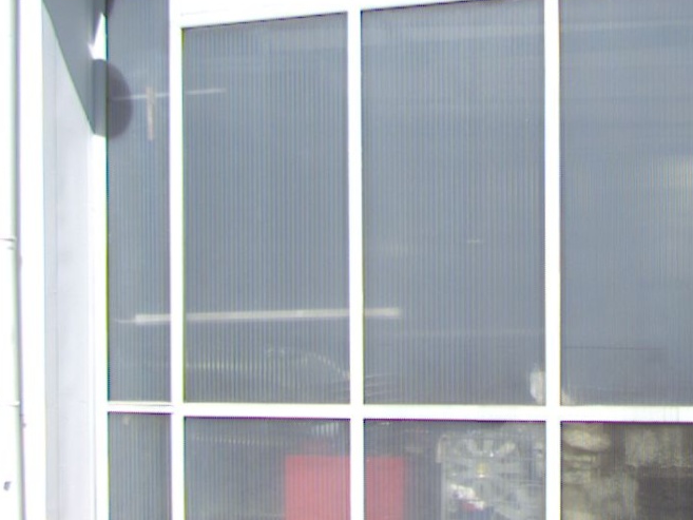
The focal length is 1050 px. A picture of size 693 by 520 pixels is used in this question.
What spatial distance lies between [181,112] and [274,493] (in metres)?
2.06

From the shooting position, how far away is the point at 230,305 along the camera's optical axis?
18.7 ft

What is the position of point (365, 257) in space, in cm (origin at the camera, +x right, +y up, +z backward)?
(11, 0, -551)

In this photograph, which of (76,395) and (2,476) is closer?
(2,476)

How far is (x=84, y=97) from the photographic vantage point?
6.08 meters

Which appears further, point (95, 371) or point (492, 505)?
point (95, 371)

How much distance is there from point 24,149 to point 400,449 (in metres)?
2.50

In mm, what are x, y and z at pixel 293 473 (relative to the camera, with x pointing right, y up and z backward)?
(-279, -1110, -5635)

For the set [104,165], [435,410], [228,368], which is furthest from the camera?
[104,165]

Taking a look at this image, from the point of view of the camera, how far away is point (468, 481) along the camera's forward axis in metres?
5.25

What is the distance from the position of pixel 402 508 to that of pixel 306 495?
538 millimetres

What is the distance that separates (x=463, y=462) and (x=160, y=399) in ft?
5.76

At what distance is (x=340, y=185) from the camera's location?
18.3 feet

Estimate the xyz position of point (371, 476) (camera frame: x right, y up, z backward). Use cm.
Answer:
(14, -111, -551)

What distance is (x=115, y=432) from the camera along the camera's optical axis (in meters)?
6.03

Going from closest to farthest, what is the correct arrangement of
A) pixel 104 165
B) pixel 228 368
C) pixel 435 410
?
1. pixel 435 410
2. pixel 228 368
3. pixel 104 165

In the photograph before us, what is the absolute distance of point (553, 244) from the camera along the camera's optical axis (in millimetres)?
5138

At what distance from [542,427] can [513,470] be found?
0.86ft

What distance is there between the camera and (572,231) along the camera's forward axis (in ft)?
16.8

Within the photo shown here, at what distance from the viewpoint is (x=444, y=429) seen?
5331mm

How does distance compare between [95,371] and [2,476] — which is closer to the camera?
[2,476]

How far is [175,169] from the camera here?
591 centimetres

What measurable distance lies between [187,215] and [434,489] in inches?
77.5
